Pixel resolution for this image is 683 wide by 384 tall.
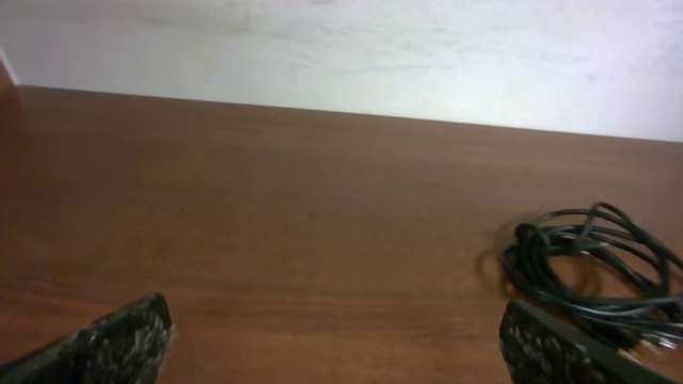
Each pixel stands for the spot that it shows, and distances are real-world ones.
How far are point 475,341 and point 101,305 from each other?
0.961 feet

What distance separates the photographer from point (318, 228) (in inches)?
14.18

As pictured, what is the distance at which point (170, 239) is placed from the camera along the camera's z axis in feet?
1.09

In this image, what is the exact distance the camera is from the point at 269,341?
255 millimetres

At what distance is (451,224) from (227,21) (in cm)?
44.9

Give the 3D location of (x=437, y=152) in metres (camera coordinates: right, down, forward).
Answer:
(0.142, -0.061, 0.519)

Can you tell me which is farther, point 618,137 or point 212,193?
point 618,137

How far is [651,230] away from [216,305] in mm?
484

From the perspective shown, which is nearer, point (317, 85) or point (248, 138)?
point (248, 138)

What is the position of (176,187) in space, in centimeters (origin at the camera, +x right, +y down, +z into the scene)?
(-19.1, -0.6, 39.9)

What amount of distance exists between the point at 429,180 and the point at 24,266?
0.42 metres

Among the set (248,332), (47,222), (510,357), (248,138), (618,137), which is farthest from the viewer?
(618,137)

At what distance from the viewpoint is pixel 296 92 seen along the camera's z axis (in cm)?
59.7

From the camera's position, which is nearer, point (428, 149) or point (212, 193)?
point (212, 193)

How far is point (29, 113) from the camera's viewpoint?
1.695 ft

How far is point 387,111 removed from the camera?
613mm

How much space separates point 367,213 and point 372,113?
28.3 centimetres

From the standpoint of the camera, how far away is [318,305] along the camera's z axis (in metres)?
0.28

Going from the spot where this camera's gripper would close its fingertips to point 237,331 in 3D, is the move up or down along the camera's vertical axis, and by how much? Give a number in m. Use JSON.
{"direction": "down", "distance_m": 0.071}

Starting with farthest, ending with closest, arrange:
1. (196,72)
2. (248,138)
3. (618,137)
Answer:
1. (618,137)
2. (196,72)
3. (248,138)

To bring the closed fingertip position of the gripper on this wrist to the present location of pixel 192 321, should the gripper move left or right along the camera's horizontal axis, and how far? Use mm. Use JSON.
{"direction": "left", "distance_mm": 114}

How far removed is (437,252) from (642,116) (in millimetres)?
538

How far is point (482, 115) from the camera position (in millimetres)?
611

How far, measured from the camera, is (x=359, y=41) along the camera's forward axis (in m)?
0.54

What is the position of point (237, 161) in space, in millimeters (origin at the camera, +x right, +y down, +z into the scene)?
(-138, -41, 455)

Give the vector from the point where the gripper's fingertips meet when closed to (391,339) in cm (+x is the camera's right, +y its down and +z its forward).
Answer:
(3.8, 7.9, 16.9)

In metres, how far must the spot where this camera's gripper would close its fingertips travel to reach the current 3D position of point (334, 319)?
0.19
